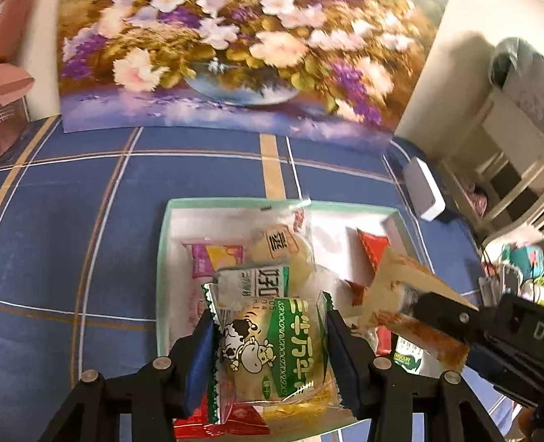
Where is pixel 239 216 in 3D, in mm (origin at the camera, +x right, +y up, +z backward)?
(-36, 5, -272)

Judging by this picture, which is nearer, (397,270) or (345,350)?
(345,350)

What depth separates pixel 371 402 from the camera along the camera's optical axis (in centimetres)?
5.5

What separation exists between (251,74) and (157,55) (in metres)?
0.141

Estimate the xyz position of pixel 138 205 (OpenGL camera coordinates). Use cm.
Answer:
(-15.3, 2.1, -25.9)

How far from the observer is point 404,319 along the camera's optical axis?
12.7 cm

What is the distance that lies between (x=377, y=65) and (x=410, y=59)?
6.5 centimetres

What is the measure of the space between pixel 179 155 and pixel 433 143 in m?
0.598

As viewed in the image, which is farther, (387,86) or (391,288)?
(387,86)

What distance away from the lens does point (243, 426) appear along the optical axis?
125 mm

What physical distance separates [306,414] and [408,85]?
1.570 ft

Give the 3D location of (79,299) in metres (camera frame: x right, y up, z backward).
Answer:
(-0.189, -0.070, -0.181)

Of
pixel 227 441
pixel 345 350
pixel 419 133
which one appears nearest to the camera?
pixel 345 350

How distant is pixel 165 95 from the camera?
31.7 centimetres

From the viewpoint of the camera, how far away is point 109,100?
0.973 ft

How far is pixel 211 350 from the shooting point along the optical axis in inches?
3.53

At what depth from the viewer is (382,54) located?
30.0 cm

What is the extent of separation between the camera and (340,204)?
0.290m

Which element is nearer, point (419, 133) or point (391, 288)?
point (391, 288)

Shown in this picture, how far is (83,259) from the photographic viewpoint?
20.5 cm

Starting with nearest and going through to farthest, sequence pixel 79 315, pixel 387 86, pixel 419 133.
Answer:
pixel 79 315 → pixel 387 86 → pixel 419 133

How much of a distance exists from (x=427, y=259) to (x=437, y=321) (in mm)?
257

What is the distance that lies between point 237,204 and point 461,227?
0.444 m
